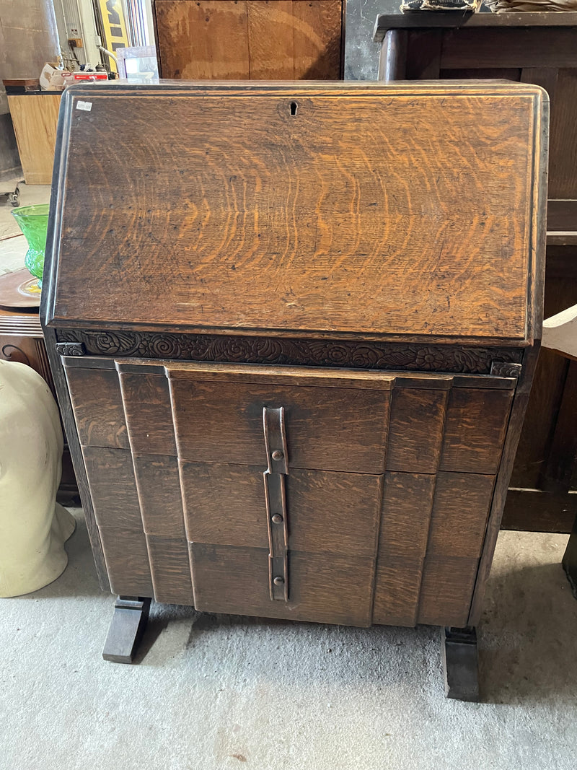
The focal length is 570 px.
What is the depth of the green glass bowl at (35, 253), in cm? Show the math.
Opposite edges: (39, 204), (39, 288)
Physical size: about 23.1 cm
Size in the image = 288 - 204 = 84 px
Depth = focal length * physical size / size in the image = 570 * 23.1 / 84 = 156.8 cm
